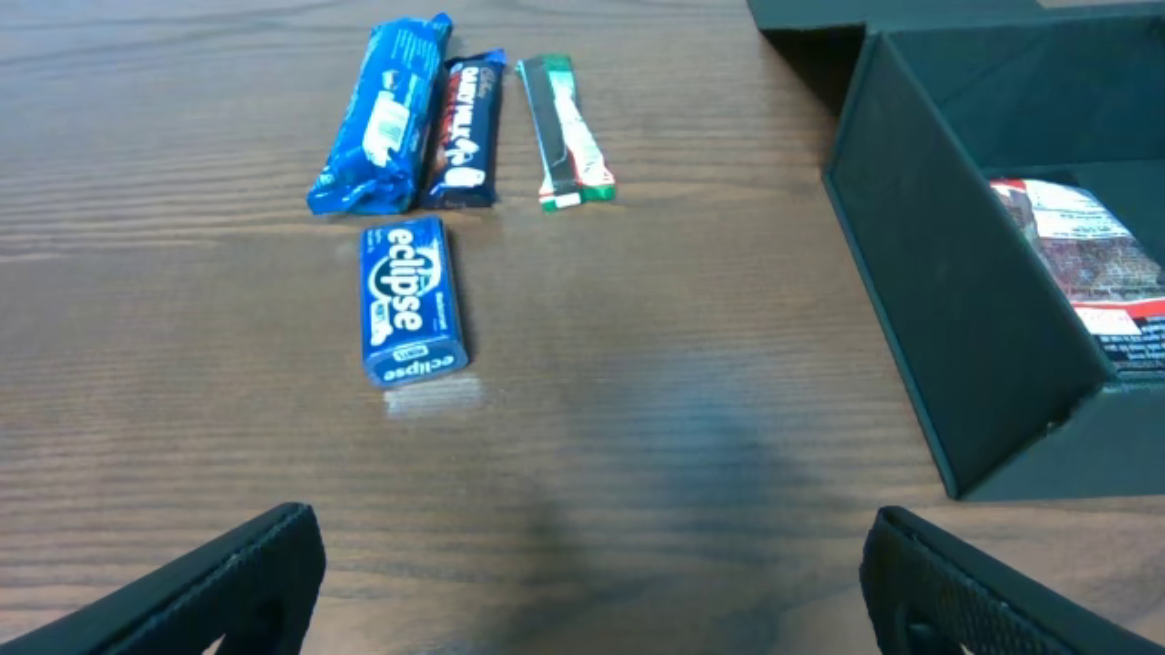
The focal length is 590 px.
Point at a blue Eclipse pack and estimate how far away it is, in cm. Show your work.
Position in the image: (414, 346)
Edge pixels: (362, 310), (453, 294)
Apparent size = √((453 - 362)² + (310 - 294)²) = 92 px
True size ≈ 3.8 cm
Distance = focal length · true size / apparent size = 590 · 3.8 / 92 = 24.4 cm
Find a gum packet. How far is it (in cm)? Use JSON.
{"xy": [579, 181], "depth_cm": 30.3}
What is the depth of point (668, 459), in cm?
22.3
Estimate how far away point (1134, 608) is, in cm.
18.4
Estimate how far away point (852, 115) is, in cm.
27.4
